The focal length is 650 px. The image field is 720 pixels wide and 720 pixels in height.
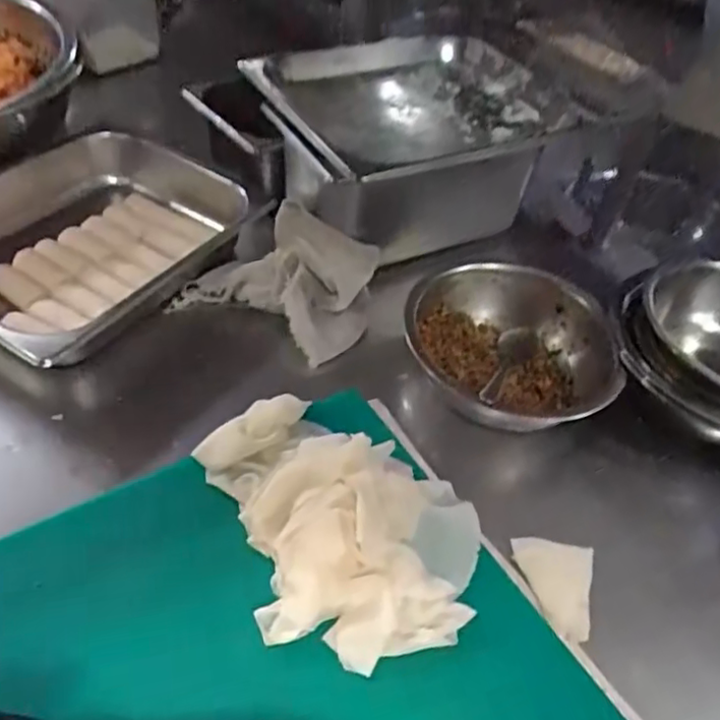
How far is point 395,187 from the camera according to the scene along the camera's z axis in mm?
628

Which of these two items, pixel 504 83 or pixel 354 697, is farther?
pixel 504 83

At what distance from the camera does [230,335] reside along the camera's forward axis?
698mm

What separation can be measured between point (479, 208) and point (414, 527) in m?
0.394

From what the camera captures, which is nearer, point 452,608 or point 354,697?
point 354,697

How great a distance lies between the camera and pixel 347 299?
692mm

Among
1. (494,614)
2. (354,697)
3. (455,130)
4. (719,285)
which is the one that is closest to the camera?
(354,697)

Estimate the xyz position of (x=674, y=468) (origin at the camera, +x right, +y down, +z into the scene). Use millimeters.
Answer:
(308, 106, 638)

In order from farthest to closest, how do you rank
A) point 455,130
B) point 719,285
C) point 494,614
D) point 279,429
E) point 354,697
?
point 455,130, point 719,285, point 279,429, point 494,614, point 354,697

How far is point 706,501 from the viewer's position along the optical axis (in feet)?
2.038

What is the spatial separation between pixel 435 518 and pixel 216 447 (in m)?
0.187

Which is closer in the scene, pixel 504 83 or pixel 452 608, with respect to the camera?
pixel 452 608

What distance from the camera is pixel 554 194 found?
1108 millimetres

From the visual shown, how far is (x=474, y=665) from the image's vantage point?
44.8 centimetres

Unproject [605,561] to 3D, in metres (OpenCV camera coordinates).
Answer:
(0.249, 0.205, 0.663)

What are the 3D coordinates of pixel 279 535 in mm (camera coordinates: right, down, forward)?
(-59, 129, 480)

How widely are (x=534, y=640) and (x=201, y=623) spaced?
0.233 meters

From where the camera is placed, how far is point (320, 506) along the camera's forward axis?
0.481m

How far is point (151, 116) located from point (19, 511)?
0.581 m

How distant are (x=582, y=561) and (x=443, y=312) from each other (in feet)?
0.948

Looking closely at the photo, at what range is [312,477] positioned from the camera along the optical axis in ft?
1.633

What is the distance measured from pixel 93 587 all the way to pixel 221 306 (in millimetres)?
333

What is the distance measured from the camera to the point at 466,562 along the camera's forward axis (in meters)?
0.492
